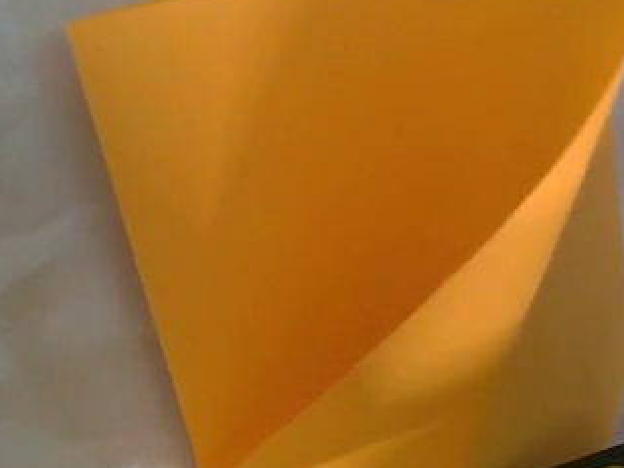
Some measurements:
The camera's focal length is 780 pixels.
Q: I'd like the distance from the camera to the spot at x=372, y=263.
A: Approximately 4.6 inches.
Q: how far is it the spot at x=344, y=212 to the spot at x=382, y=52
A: My estimate is 0.9 inches.
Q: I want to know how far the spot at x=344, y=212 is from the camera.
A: 4.4 inches, roughly.
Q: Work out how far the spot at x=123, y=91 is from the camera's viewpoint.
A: I'd estimate 3.6 inches.
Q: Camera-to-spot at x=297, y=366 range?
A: The depth is 4.5 inches.
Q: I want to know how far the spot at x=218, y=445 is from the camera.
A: It's roughly 4.2 inches from the lens.
